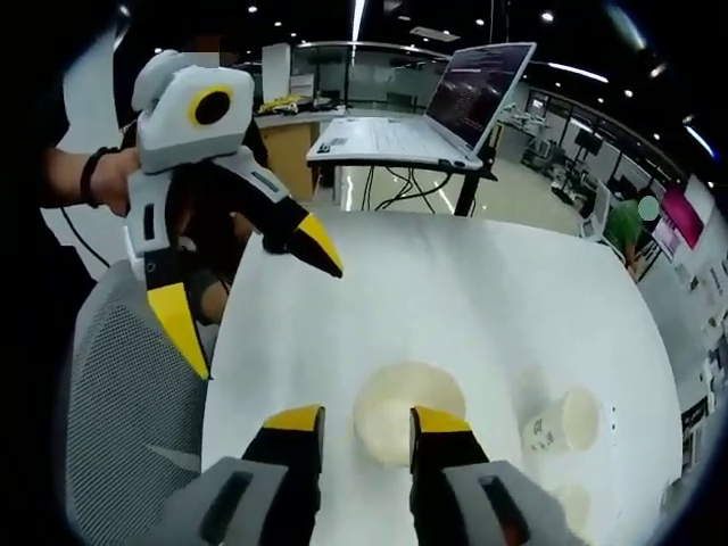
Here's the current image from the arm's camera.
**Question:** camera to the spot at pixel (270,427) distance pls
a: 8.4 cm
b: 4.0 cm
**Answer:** a

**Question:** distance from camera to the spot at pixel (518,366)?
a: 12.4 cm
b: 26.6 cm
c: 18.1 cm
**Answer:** b

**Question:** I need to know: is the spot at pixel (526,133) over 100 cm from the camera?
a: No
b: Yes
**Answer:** b

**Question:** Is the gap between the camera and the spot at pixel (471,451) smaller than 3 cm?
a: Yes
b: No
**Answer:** b

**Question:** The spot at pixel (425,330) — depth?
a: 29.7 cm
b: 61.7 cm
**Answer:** a

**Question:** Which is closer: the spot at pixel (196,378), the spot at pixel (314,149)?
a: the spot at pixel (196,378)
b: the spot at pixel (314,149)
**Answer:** a

